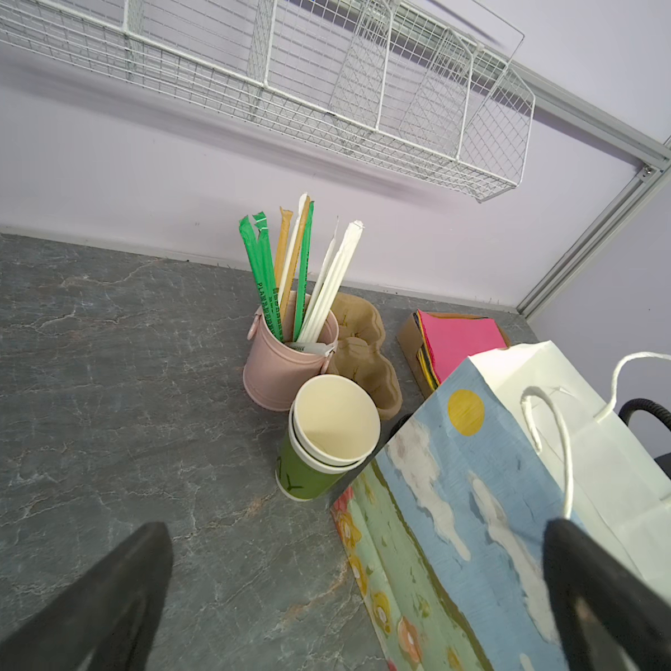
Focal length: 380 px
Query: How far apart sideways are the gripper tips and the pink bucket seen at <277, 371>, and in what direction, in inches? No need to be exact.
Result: 3 in left.
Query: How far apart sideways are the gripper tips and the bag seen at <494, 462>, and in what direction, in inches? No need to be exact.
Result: 4 in right.
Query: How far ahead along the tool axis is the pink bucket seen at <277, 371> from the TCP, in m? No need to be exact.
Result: 0.32 m.
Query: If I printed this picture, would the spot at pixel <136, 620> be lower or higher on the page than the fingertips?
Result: Lower.
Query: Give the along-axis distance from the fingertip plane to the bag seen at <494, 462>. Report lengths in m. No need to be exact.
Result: 0.12 m.
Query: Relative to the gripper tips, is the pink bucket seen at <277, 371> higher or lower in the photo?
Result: Higher.
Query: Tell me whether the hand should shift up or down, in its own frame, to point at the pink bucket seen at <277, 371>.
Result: Down.
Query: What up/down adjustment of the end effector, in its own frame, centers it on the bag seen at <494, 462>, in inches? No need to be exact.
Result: 4 in down.
